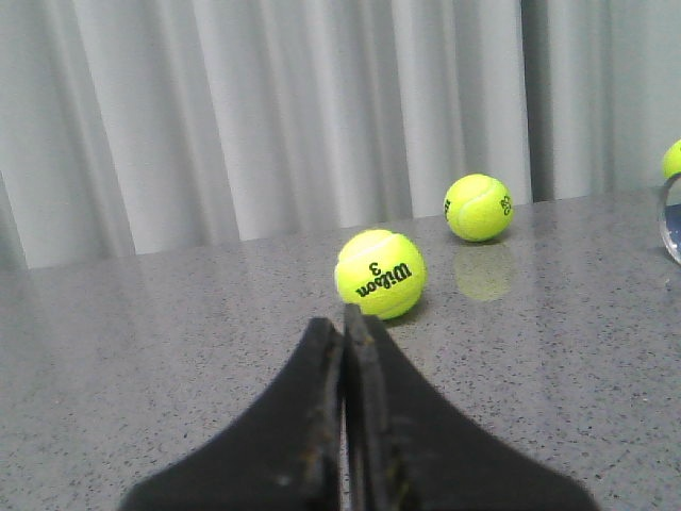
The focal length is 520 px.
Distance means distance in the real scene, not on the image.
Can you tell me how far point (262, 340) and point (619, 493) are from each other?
0.253 metres

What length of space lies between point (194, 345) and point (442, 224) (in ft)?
1.085

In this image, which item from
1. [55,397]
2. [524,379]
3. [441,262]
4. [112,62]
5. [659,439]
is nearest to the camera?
[659,439]

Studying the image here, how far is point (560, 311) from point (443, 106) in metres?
0.343

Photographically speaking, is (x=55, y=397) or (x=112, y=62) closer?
(x=55, y=397)

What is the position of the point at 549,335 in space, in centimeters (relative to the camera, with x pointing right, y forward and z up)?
(13.4, 33.7, -6.7)

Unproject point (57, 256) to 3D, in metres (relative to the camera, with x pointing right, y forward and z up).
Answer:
(-0.377, 0.700, -0.032)

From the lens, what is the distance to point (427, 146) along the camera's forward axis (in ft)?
2.103

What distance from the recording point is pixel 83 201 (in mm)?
694

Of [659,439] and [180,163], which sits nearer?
[659,439]

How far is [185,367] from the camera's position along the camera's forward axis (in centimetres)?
37.2

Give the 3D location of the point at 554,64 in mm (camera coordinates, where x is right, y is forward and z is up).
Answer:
(249, 612, 195)

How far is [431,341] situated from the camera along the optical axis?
1.159 feet

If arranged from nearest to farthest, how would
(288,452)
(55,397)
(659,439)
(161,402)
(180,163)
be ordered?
(288,452)
(659,439)
(161,402)
(55,397)
(180,163)

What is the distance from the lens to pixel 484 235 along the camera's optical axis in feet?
1.704

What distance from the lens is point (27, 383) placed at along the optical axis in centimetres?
38.9

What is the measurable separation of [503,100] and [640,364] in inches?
15.92

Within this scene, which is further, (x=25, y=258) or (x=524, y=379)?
(x=25, y=258)

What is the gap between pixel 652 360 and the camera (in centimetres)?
29.4

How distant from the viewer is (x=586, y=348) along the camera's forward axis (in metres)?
0.317

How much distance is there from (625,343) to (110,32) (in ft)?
2.003

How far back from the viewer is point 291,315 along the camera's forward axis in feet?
1.410

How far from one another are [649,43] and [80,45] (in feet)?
2.195
